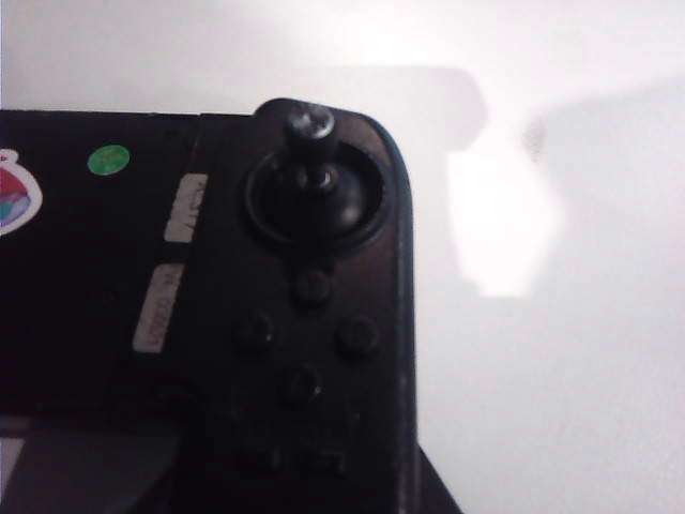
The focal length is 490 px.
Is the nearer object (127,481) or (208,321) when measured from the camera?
(208,321)

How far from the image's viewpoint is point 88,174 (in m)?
0.119

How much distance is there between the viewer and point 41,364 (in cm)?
9.4

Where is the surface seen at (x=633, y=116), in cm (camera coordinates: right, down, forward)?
(10.1, -4.9, 17.3)

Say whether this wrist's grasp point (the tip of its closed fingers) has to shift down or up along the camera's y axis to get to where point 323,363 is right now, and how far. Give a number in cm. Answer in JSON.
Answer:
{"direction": "up", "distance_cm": 1.9}

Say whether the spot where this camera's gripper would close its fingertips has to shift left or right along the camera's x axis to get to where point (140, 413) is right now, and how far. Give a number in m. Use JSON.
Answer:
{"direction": "left", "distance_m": 0.028}

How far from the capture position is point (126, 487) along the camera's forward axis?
115mm

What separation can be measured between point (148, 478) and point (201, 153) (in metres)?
0.079

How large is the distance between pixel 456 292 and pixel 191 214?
0.250 feet

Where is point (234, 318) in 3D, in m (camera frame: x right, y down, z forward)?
(-0.020, 0.011, 0.086)

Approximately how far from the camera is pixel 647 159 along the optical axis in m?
0.165

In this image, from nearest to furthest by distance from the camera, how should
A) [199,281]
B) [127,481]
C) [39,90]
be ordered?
[199,281] → [127,481] → [39,90]

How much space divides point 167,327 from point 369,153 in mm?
54

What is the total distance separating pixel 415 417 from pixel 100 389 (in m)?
0.058

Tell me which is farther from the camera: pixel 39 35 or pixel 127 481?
pixel 39 35

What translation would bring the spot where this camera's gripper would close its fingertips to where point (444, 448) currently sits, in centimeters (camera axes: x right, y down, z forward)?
(3.3, 1.1, 2.6)

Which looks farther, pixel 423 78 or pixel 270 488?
pixel 423 78

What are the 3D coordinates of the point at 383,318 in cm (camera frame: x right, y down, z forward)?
(0.6, 1.1, 8.5)

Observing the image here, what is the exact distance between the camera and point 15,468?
0.117 meters

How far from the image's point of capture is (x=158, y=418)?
0.289 ft

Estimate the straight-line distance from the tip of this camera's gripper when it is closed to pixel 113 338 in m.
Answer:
0.043

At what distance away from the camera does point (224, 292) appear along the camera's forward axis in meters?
0.089

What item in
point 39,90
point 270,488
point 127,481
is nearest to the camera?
point 270,488

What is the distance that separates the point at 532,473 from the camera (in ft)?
0.393

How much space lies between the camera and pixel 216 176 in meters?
0.105

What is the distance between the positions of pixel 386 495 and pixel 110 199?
89mm
